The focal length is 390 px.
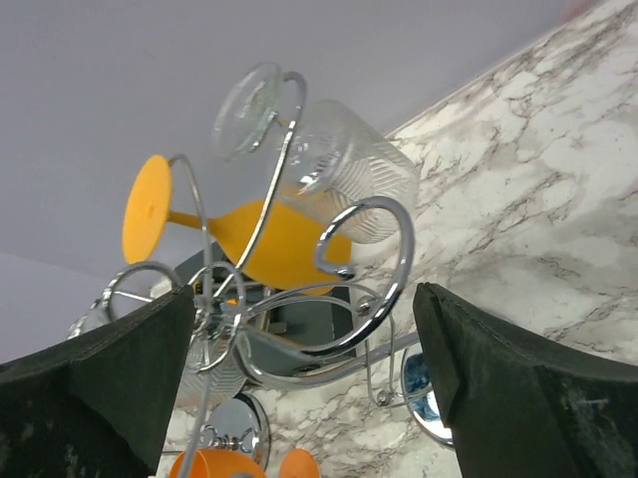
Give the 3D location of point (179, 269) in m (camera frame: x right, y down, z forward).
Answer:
(-0.310, 0.060, 0.850)

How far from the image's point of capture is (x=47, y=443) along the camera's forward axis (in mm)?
71

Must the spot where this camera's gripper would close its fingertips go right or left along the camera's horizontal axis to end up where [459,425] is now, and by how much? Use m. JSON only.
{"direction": "right", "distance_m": 0.045}

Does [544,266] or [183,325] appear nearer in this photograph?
[183,325]

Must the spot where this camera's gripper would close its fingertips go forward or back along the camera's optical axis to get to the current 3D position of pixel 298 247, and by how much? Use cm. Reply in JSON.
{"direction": "forward", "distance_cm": 17.4}

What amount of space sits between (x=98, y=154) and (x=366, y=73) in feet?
1.47

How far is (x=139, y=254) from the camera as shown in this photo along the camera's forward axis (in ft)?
0.84

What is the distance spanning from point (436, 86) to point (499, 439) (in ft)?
1.81

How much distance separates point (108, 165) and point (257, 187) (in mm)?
254

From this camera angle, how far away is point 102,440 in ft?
0.29

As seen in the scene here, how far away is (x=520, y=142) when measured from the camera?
18.12 inches

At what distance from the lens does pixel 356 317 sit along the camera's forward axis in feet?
1.75

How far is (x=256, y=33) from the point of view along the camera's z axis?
0.47m

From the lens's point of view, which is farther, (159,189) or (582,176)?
(582,176)

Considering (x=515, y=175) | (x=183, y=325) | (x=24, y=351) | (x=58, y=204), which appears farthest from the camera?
(x=24, y=351)

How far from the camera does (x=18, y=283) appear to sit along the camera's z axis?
33.59 inches

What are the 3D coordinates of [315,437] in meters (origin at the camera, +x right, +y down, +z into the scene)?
(-0.009, 0.260, 0.515)

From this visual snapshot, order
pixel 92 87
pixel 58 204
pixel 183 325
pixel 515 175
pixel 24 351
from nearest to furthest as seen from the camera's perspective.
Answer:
pixel 183 325
pixel 515 175
pixel 92 87
pixel 58 204
pixel 24 351

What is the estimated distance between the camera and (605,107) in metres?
0.41

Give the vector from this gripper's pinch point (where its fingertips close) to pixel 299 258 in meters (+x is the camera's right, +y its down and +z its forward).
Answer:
(-0.013, -0.006, 0.175)

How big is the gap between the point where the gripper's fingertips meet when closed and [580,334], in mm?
327

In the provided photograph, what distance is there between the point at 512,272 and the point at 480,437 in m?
0.36

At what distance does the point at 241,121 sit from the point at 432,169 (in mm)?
390

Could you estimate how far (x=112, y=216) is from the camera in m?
0.78

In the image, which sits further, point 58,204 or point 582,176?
point 58,204

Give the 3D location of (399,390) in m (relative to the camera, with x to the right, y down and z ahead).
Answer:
(0.091, 0.176, 0.459)

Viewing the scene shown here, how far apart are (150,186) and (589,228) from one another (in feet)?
1.31
